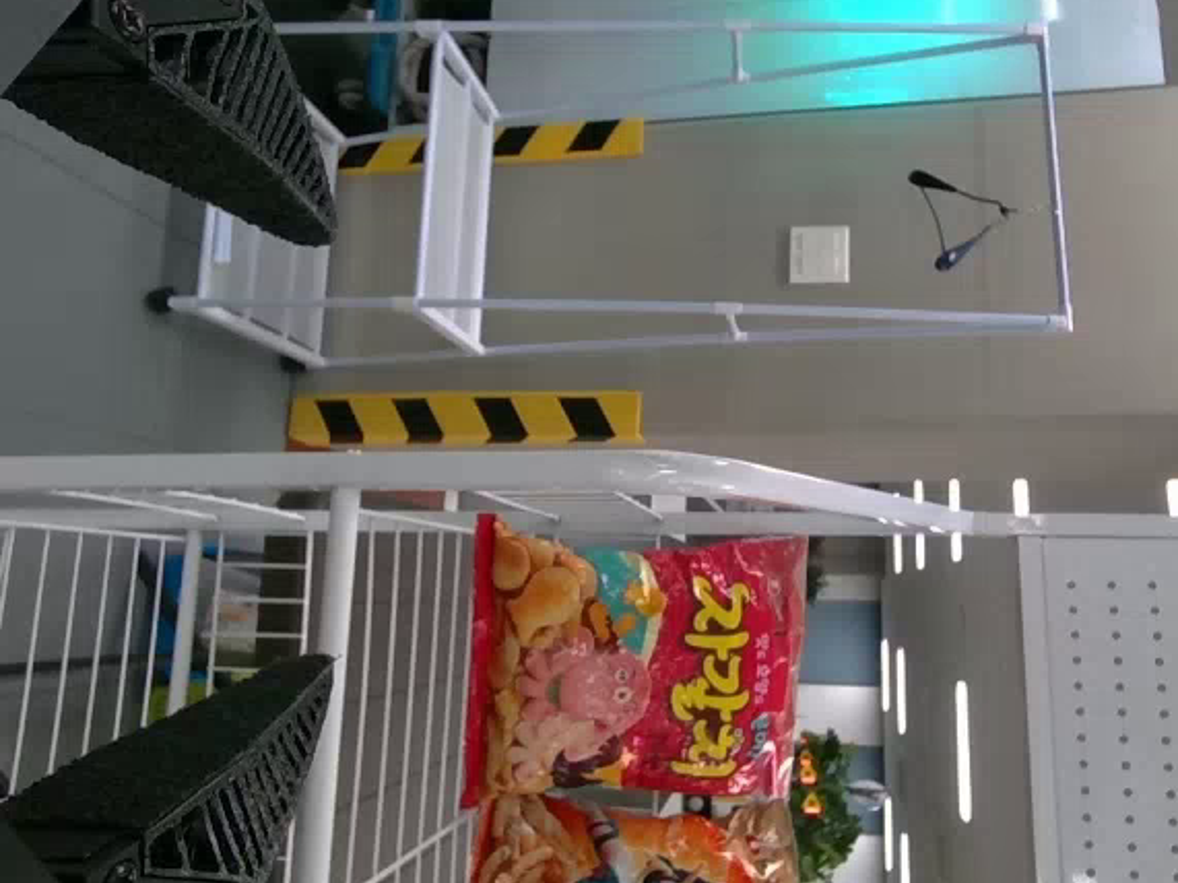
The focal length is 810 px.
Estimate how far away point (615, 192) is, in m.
1.782
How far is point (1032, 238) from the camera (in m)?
1.597
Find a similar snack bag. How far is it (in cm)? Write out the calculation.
Position in the image: (634, 671)
Edge pixels: (471, 660), (794, 680)
Size in the image = sqrt((794 - 471)^2 + (680 - 660)^2) = 324 px
Actual size ≈ 20.7 cm
Distance = focal length * actual size / size in the image = 810 * 20.7 / 324 = 51.8 cm
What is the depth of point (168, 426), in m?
1.490
